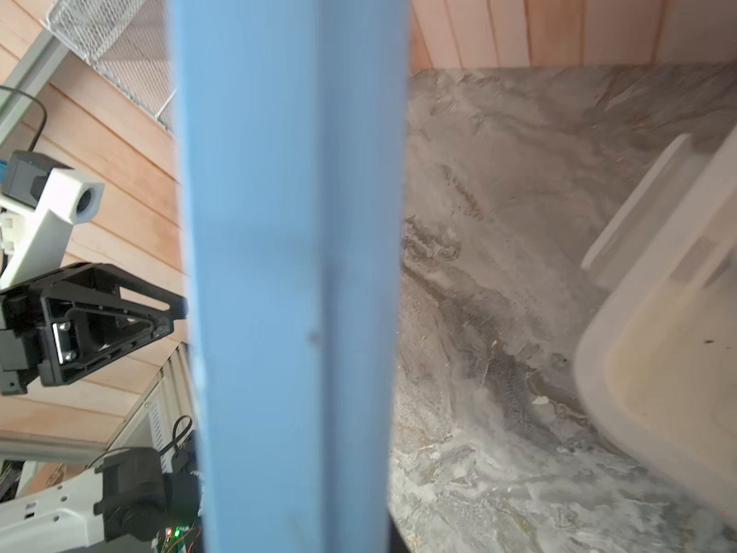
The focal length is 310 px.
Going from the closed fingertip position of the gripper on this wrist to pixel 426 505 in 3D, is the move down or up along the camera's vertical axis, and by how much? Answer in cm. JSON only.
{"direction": "down", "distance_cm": 16.2}

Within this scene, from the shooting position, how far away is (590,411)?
0.519 feet

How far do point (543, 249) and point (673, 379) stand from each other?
14.4 cm

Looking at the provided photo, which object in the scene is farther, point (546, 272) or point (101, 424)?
point (101, 424)

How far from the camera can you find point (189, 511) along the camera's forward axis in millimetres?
399

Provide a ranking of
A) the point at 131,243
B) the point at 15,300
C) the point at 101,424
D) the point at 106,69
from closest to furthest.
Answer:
the point at 15,300
the point at 106,69
the point at 131,243
the point at 101,424

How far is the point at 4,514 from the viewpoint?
269mm

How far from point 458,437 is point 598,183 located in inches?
11.64

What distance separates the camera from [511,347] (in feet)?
1.144

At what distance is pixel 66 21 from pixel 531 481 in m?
0.647

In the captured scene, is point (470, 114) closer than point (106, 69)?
No

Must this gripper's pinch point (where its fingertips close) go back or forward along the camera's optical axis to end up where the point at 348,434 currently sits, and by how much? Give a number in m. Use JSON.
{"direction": "back", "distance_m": 0.038}

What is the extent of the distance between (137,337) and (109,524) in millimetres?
279

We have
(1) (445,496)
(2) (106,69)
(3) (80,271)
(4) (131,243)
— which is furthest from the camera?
(4) (131,243)

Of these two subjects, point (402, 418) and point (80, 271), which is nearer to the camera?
point (80, 271)

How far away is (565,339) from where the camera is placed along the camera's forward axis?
33.1 centimetres

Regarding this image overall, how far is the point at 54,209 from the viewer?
17.7 centimetres

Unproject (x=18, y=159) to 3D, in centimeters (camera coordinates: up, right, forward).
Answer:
(7.1, -22.6, 16.3)

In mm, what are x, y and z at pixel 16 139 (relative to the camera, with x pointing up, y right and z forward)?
(182, -497, 356)

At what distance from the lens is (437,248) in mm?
439

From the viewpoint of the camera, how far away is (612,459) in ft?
0.930

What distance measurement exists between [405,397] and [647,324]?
245mm

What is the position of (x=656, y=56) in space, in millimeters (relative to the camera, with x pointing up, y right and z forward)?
(231, 315, 404)

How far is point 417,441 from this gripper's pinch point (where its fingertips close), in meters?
0.290

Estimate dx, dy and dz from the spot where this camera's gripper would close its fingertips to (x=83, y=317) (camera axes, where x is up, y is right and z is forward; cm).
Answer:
(2.1, -18.3, 9.3)

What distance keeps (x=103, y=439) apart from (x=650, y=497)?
899 millimetres

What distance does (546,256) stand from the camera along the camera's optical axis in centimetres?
37.1
